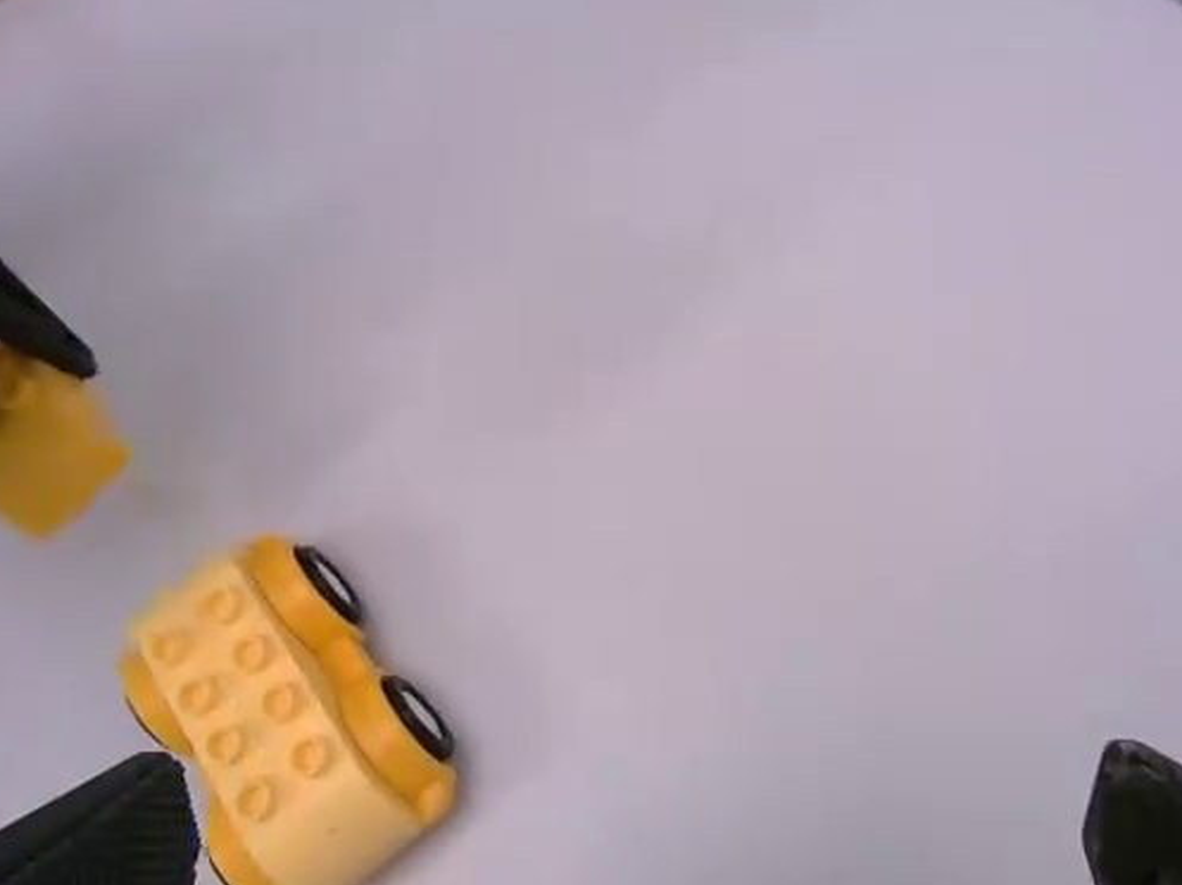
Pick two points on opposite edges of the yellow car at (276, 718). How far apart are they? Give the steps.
Physical size ≈ 8.9 cm
Opposite edges: (183, 583), (379, 867)
Size in pixels = √((379 − 183)² + (867 − 583)²) = 345 px
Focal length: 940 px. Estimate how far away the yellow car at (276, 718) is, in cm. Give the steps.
Depth = focal length × physical size / size in pixels = 940 × 8.9 / 345 = 24.2 cm
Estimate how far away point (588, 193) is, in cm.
32.2
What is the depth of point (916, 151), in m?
0.311
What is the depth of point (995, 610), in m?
0.251
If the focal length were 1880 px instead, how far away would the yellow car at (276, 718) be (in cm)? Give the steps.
Depth = focal length × physical size / size in pixels = 1880 × 8.9 / 345 = 48.5 cm
